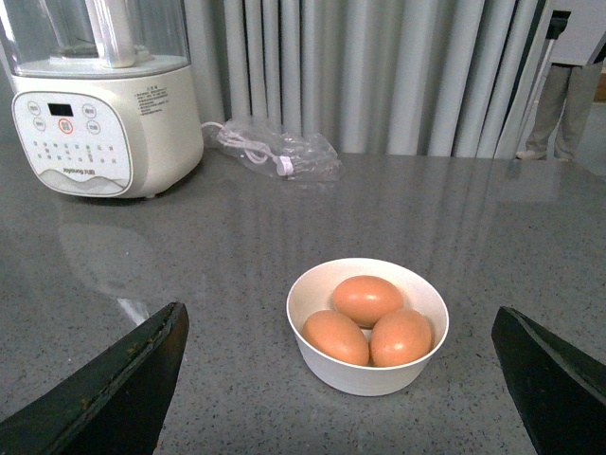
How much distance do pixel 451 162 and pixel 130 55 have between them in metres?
0.54

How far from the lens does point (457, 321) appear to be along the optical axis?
12.89 inches

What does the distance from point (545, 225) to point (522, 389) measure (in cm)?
47.0

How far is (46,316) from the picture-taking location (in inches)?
13.04

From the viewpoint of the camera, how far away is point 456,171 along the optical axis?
2.112ft

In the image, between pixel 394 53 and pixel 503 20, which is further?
pixel 394 53

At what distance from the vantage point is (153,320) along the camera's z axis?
0.09 metres

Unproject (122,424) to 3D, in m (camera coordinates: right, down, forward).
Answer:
(-0.035, 0.037, 0.071)

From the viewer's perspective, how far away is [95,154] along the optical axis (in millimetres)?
462

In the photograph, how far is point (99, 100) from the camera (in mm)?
427

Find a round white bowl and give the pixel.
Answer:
(366, 327)

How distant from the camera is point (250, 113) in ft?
2.30

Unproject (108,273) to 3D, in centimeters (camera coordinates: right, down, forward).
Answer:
(-20.2, 4.2, 38.7)

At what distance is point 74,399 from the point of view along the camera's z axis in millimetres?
64

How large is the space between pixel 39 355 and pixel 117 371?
0.29 metres

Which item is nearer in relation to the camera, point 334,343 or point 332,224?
point 334,343

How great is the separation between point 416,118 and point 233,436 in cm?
61.0

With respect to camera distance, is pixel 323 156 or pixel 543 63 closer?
pixel 323 156
